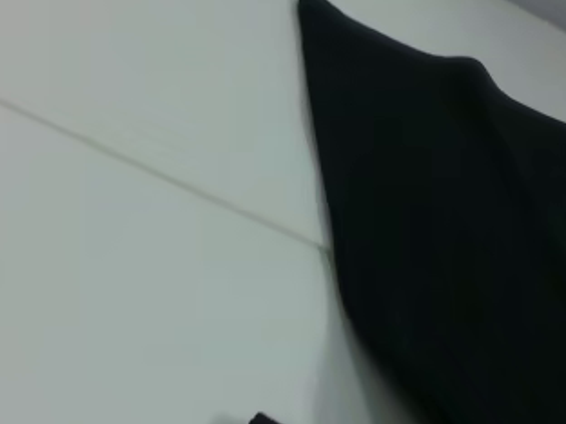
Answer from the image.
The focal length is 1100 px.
> Looking at this photo, what's the depth of pixel (492, 136)?
A. 63.0 cm
B. 98.3 cm
A. 63.0 cm
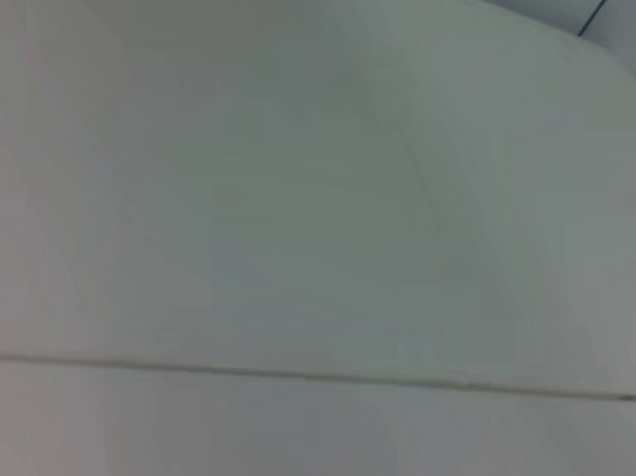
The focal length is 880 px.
> Looking at this photo, what's the depth of pixel (39, 121)?
A. 41.2 cm
B. 85.2 cm
A. 41.2 cm
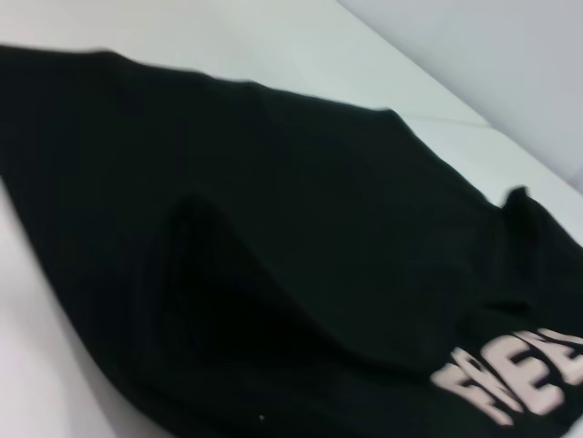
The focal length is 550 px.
> Looking at this photo, what's the depth of pixel (336, 64)?
A. 81.9 cm
B. 40.0 cm
A. 81.9 cm
